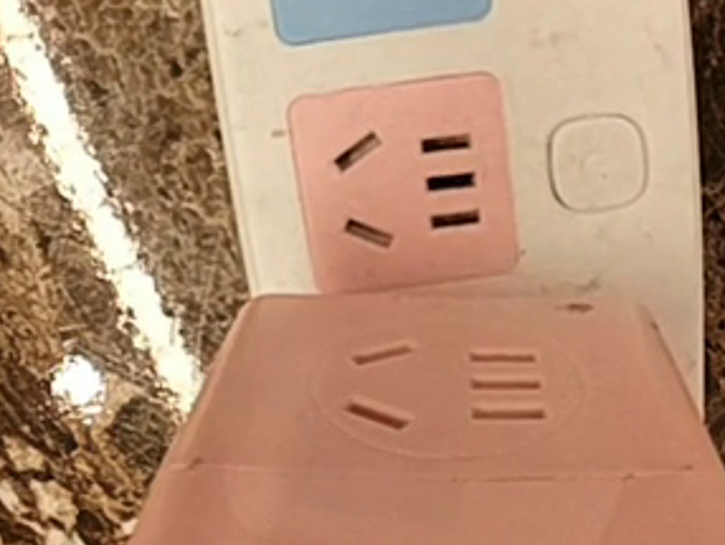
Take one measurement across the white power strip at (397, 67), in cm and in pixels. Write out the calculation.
Actual size ≈ 7.6 cm
Edge pixels: (216, 84), (688, 42)
Size in the image = sqrt((688 - 216)^2 + (84 - 42)^2) = 474 px
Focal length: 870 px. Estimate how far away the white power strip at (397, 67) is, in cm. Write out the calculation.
Depth = focal length * actual size / size in the image = 870 * 7.6 / 474 = 13.9 cm
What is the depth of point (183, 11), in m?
0.159
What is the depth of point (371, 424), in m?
0.088
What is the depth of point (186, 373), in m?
0.178
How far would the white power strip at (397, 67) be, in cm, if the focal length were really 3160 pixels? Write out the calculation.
Depth = focal length * actual size / size in the image = 3160 * 7.6 / 474 = 50.7 cm
